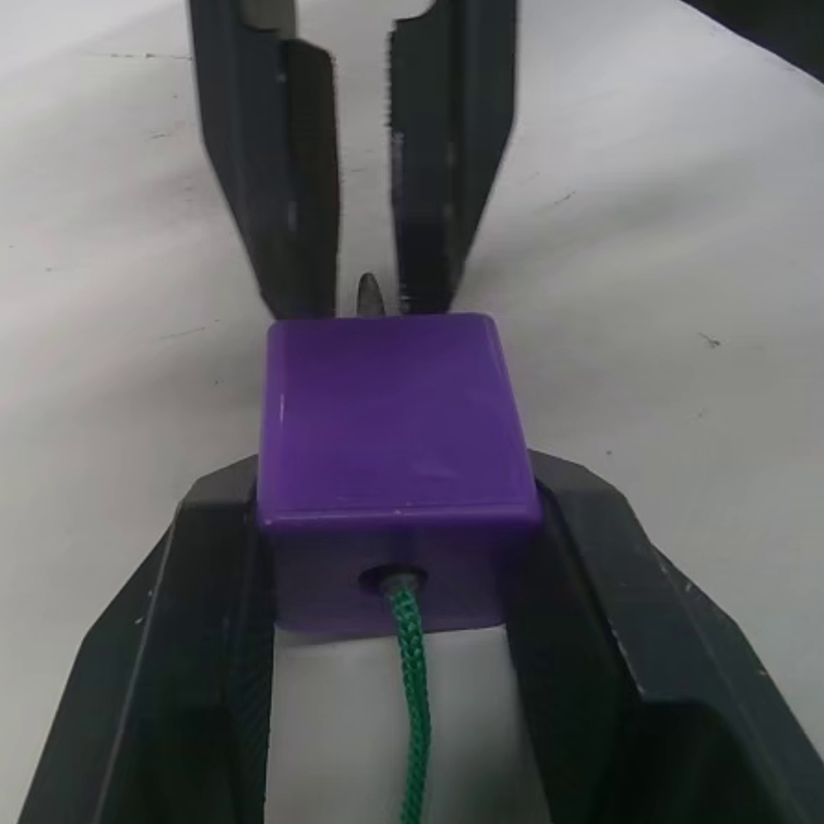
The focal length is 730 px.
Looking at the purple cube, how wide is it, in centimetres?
2.8 centimetres
